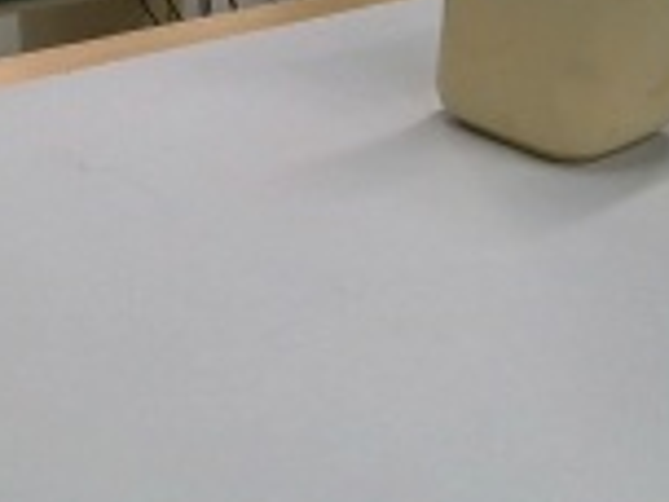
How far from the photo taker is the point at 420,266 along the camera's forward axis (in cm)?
31.7

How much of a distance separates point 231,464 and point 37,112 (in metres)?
0.235

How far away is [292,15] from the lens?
620 millimetres

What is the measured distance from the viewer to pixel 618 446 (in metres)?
0.249

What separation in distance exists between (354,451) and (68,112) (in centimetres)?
23.7

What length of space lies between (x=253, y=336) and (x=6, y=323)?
0.234 feet

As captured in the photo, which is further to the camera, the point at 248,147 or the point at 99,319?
the point at 248,147

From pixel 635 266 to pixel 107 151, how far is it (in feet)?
0.646

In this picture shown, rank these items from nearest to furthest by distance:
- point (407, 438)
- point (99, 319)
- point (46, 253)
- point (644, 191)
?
point (407, 438) → point (99, 319) → point (46, 253) → point (644, 191)

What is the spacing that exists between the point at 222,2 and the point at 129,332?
171.3cm

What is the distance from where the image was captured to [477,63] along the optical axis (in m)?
0.397

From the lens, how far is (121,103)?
424 mm

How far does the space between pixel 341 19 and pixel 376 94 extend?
128mm

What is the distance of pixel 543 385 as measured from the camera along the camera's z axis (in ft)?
0.877

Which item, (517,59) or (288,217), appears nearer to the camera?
(288,217)

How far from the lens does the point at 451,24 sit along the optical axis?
0.398m

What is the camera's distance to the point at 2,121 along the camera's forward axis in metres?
0.394

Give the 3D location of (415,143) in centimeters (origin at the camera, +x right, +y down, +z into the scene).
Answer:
(3.2, -4.5, 40.6)

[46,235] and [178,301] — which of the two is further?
[46,235]

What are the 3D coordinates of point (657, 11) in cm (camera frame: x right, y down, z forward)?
(11.7, -8.9, 36.9)

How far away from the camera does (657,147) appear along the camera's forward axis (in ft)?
1.377

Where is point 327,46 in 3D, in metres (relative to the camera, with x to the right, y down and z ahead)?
(-0.005, -0.110, 0.515)

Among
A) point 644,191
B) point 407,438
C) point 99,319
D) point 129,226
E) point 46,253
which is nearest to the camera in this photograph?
point 407,438
